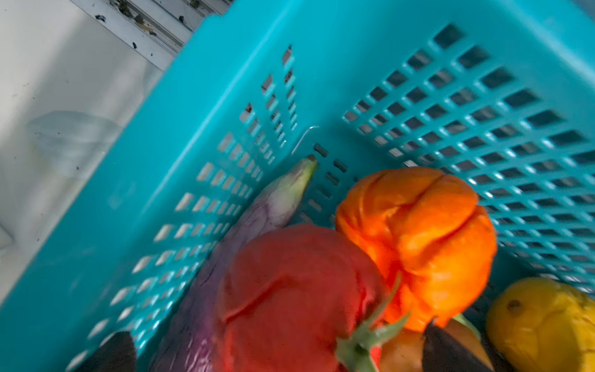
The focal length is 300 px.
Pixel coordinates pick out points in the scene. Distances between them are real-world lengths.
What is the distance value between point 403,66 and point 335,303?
8.8cm

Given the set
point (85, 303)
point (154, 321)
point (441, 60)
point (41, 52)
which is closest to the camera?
point (85, 303)

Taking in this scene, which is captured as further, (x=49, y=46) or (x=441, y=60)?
(x=49, y=46)

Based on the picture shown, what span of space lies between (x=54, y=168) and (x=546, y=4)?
0.22 meters

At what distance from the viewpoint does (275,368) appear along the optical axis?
3.63 inches

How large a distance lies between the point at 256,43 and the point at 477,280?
0.12m

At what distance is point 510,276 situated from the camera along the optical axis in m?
0.19

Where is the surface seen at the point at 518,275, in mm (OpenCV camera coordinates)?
(133, 50, 193)

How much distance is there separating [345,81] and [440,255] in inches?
3.20

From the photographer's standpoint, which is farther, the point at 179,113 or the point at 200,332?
the point at 200,332

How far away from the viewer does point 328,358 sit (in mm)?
93

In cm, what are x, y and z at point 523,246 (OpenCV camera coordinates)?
(12.4, 3.1, 17.6)

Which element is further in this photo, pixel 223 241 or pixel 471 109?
pixel 223 241

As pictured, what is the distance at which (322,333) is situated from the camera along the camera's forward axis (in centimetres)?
9.5

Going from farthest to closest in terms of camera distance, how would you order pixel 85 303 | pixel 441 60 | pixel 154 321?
pixel 154 321
pixel 441 60
pixel 85 303

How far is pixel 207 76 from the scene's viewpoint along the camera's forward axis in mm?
70

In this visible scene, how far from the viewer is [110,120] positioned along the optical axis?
163 mm

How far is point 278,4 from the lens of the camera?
0.07 m

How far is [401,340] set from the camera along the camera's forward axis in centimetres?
14.8

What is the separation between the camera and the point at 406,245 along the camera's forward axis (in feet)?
0.41

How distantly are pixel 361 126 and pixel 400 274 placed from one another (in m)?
0.07

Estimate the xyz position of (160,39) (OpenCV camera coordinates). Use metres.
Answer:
(-0.087, -0.087, 0.179)
